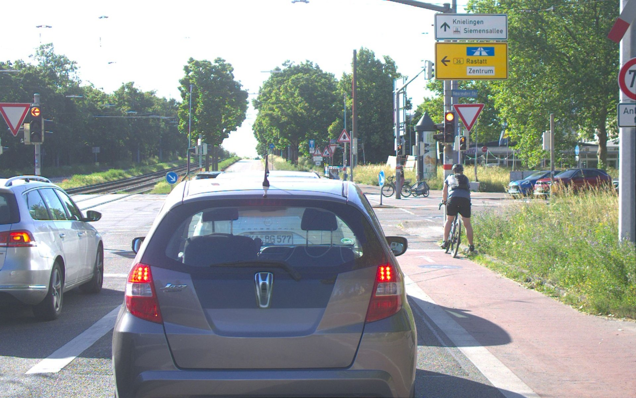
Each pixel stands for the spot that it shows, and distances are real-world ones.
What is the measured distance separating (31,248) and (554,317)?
5.73 metres

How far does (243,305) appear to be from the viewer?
588 cm

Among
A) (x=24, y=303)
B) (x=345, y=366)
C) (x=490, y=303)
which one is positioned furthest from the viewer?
(x=490, y=303)

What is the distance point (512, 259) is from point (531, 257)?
0.44 metres

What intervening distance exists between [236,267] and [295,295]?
1705 millimetres

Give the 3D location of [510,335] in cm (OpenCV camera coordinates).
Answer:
(191, 136, 1110)

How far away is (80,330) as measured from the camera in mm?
11376

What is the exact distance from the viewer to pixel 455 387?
329 inches

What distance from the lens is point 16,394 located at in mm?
7969

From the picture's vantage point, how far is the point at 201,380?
19.2 ft

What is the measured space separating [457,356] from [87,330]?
382 centimetres

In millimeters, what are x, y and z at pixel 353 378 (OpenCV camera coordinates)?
(197, 943, 5872)

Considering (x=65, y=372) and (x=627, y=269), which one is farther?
(x=627, y=269)

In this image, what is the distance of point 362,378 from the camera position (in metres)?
5.89

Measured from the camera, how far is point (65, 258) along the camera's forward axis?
1184cm

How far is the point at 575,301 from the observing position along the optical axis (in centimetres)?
1368

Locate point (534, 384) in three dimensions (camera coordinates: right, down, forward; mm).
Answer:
(1631, 1403, 8485)

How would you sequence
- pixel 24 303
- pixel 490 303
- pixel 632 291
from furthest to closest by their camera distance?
pixel 490 303, pixel 632 291, pixel 24 303

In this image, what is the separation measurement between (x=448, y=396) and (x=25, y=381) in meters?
3.12

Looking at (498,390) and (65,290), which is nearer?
(498,390)

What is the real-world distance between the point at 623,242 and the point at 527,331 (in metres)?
4.51

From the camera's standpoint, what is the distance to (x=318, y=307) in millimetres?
5761

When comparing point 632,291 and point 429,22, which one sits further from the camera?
point 429,22
